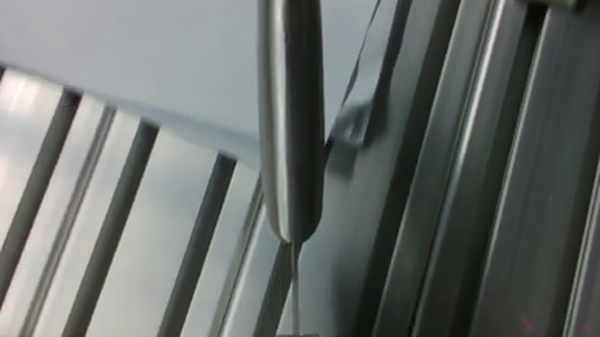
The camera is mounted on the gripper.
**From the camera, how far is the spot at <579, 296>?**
Around 30 cm.

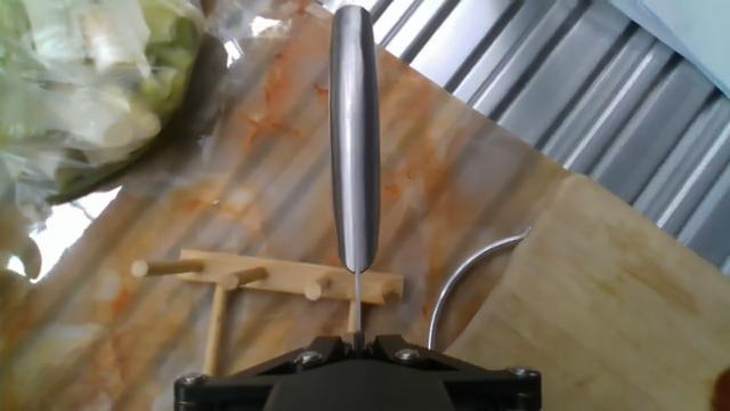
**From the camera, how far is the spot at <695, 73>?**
Around 39 cm.

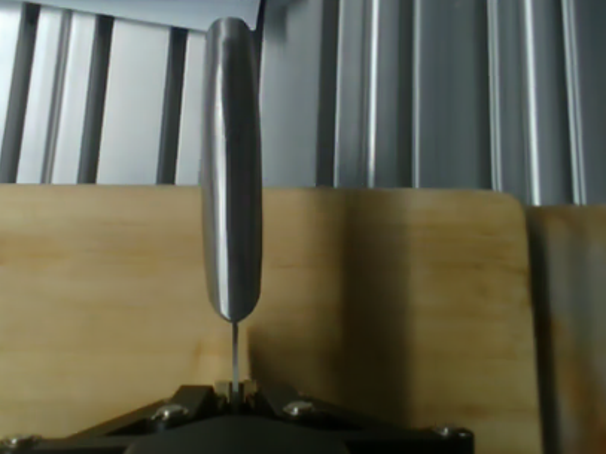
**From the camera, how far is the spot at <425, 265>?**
Around 31 cm.

